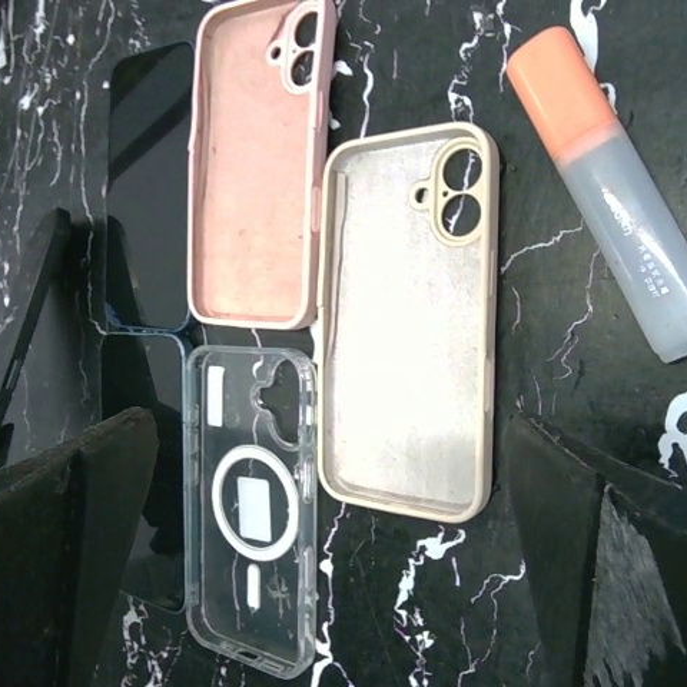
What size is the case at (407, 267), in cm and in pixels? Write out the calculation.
True size ≈ 15.2 cm
Edge pixels: (401, 513), (411, 131)
Size in the image = √((411 − 401)² + (513 − 131)²) = 382 px
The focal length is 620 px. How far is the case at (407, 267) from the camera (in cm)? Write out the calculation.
Depth = focal length × true size ÷ size in the image = 620 × 15.2 ÷ 382 = 24.7 cm
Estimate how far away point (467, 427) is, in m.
0.239
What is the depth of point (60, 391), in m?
0.385
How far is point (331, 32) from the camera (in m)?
0.267
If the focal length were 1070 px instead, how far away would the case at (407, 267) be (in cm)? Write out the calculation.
Depth = focal length × true size ÷ size in the image = 1070 × 15.2 ÷ 382 = 42.6 cm
